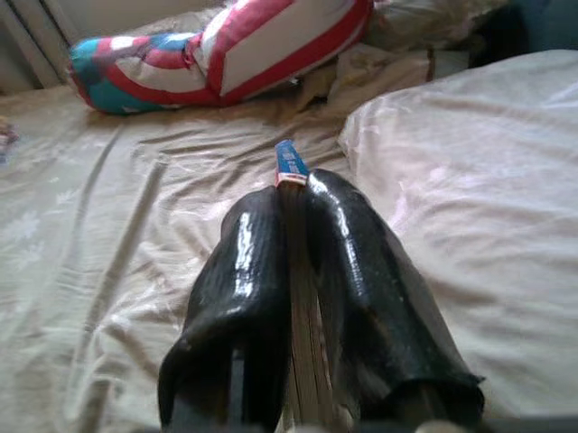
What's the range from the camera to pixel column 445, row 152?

16.4in

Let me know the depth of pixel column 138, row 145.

32.1in

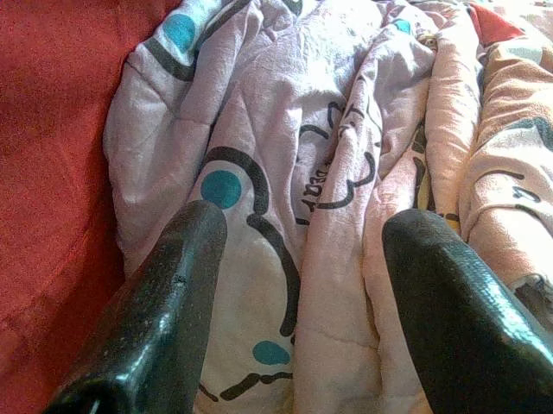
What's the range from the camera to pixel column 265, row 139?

8.8in

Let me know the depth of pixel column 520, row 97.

9.1in

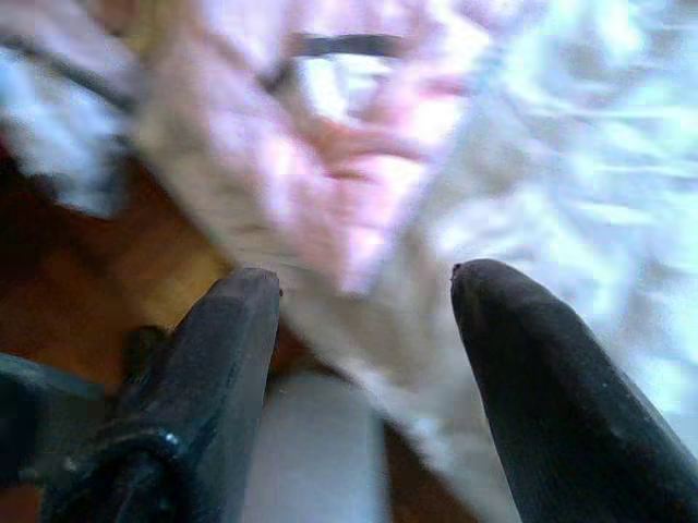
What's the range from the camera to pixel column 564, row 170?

8.7in

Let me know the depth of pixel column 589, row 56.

8.6in

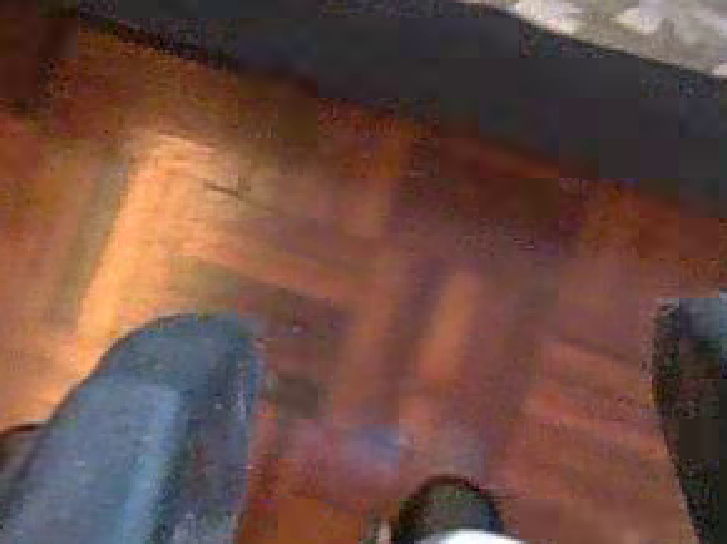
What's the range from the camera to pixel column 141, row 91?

27.6in

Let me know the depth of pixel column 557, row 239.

27.1in

